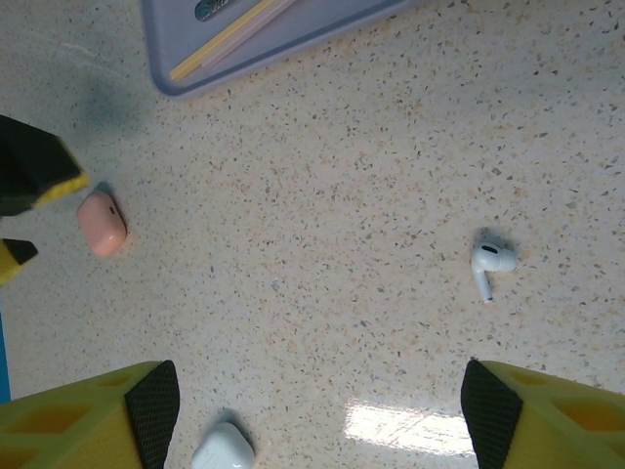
Tell me how far into the scene the pink case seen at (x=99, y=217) sits, measured from the camera. Roughly is fine. 359 mm
Gripper needs to go left or right to reach the pink case? left
